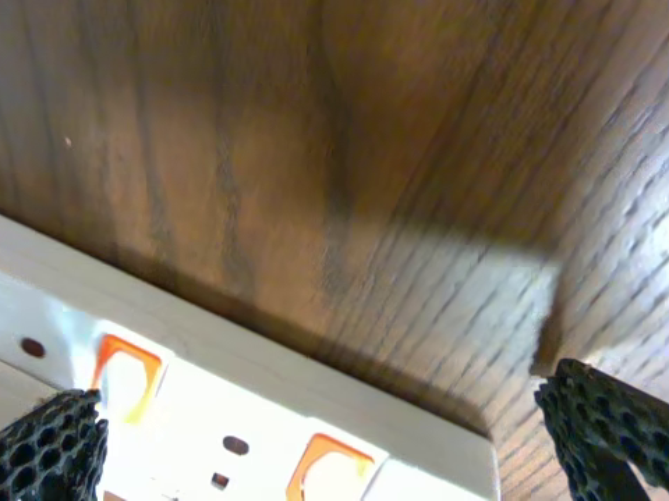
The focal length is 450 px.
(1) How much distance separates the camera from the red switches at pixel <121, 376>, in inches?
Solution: 4.0 inches
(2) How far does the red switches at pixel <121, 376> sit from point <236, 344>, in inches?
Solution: 1.1 inches
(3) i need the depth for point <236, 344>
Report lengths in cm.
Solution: 10.8 centimetres
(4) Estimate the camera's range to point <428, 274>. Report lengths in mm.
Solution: 95 millimetres
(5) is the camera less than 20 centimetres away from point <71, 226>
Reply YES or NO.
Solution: YES
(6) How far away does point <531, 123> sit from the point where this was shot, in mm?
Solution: 76 millimetres
